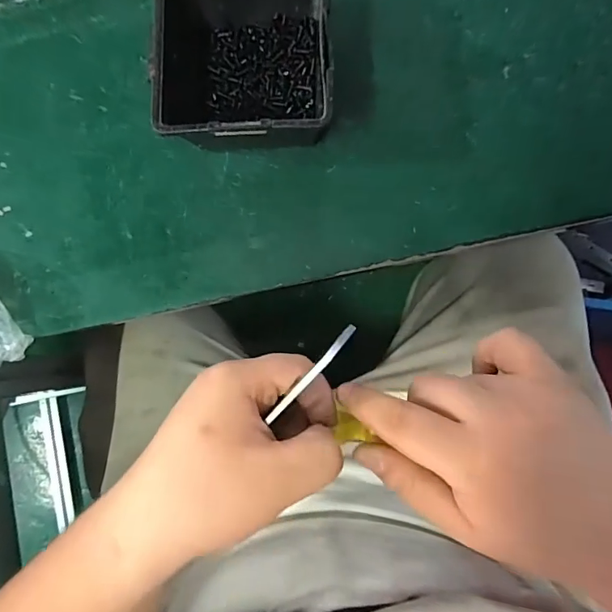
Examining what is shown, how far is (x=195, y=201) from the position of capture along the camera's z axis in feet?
1.178

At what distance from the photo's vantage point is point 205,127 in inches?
11.61

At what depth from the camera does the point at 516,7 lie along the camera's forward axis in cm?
35.8

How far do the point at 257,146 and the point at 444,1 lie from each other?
0.176 metres

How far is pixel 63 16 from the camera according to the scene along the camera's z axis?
0.381m

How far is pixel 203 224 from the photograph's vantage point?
0.356 meters

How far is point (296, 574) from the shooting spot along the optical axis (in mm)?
288

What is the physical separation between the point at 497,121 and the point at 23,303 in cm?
39.1

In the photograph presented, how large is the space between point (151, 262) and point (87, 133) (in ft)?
0.401

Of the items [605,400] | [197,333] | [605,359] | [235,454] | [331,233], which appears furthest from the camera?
[605,359]

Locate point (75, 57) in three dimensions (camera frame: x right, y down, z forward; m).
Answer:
(-0.190, -0.205, 0.375)

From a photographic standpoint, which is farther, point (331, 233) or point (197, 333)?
point (197, 333)

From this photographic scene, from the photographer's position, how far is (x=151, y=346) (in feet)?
1.700

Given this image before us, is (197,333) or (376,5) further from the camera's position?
(197,333)

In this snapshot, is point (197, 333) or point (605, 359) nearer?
point (197, 333)

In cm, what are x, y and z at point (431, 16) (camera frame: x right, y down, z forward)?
(9.4, -21.9, 36.1)

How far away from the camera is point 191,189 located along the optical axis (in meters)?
0.360

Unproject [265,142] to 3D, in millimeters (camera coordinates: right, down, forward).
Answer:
(-31, -126, 358)

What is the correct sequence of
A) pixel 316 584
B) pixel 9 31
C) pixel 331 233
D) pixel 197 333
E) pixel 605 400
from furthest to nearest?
pixel 197 333 → pixel 605 400 → pixel 9 31 → pixel 331 233 → pixel 316 584

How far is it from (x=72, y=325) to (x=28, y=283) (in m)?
0.051

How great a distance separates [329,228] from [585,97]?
0.681 feet

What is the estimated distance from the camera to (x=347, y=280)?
104.8cm

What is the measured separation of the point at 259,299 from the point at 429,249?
743mm
